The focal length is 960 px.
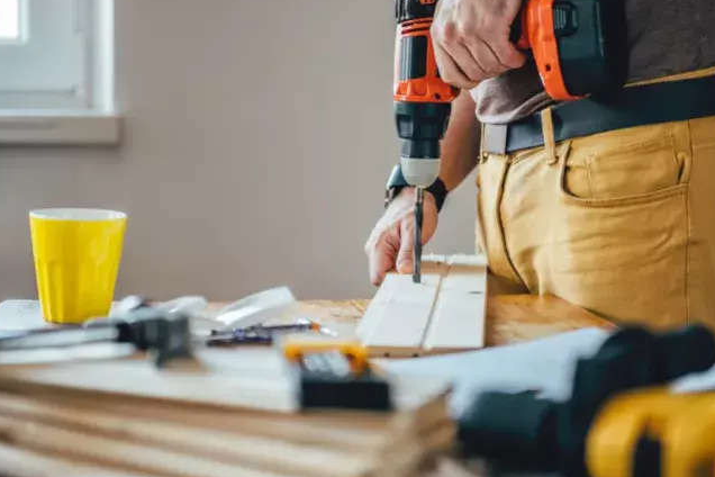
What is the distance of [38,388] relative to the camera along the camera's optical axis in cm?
54

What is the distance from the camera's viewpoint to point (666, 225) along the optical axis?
1039 mm

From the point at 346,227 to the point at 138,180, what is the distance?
43cm

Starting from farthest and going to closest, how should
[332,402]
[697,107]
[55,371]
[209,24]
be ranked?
1. [209,24]
2. [697,107]
3. [55,371]
4. [332,402]

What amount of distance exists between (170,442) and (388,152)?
156 centimetres

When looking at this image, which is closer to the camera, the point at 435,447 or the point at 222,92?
the point at 435,447

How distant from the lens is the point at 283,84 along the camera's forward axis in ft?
6.41

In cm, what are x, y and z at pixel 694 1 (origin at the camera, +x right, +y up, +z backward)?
(36, 25, -103)

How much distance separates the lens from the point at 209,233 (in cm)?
197

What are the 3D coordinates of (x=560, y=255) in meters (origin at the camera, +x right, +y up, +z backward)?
(0.23, -0.02, -1.11)

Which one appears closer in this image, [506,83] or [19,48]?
[506,83]

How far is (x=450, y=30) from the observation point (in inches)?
43.7

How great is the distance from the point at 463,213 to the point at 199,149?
1.86ft

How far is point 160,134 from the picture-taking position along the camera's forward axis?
1.93 metres

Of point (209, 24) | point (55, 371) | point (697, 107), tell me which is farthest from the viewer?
point (209, 24)

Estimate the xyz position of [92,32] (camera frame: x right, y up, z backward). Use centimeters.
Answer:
(-56, 44, -205)

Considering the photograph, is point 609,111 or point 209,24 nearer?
point 609,111

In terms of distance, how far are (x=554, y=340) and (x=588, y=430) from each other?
327 millimetres

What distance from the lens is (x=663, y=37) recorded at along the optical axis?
1.02 metres

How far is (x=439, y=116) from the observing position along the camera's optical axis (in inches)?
47.7

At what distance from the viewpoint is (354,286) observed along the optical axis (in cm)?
202

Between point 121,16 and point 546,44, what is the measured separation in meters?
1.12
